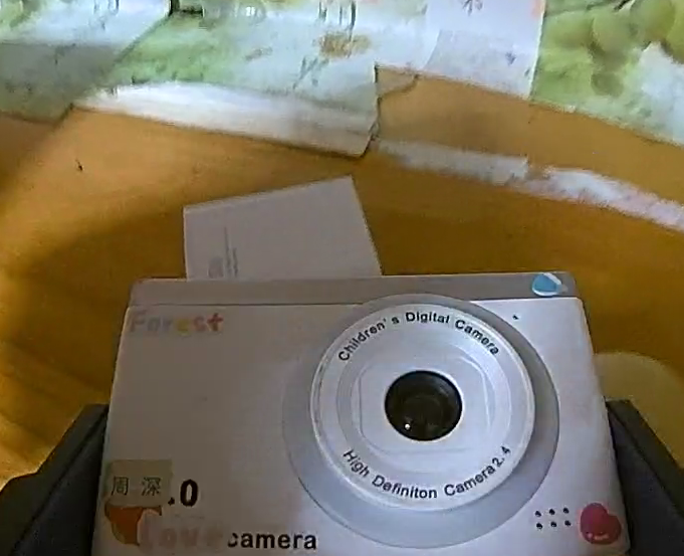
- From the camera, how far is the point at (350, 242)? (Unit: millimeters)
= 178
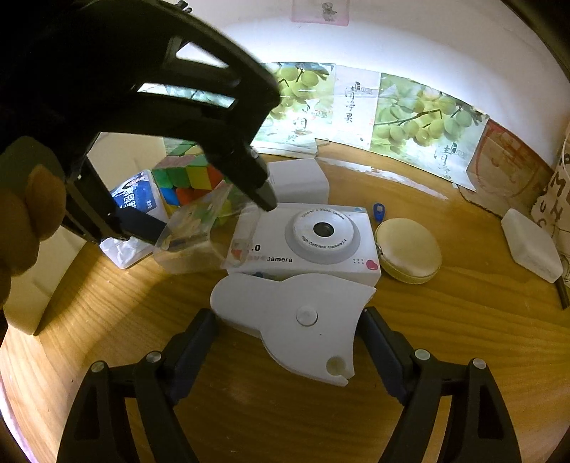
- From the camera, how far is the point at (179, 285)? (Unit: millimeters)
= 133
